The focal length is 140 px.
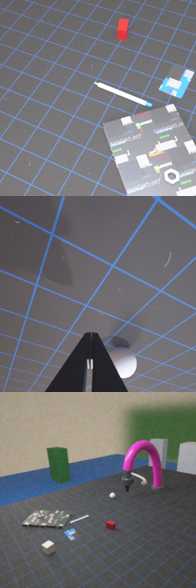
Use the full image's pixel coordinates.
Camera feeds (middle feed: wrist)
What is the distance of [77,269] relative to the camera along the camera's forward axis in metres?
0.131

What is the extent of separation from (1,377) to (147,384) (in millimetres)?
320

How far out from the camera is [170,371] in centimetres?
25.6

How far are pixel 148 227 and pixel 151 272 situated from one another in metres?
0.041

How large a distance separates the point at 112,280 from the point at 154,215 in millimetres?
63

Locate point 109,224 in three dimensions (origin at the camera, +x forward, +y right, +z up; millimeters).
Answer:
(106, 9, 54)

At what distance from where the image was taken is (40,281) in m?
0.142

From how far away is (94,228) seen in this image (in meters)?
0.108

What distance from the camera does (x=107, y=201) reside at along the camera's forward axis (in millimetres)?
97

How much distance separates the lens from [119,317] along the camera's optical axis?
0.562ft

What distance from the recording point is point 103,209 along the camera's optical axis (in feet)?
0.329

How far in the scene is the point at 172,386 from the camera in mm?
301

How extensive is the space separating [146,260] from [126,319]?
79 mm

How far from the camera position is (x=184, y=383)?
0.290 m

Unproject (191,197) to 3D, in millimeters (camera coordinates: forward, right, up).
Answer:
(94, 63, 66)

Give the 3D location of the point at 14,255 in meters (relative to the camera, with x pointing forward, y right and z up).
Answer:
(0.126, -0.076, 0.035)

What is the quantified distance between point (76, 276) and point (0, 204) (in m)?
0.077
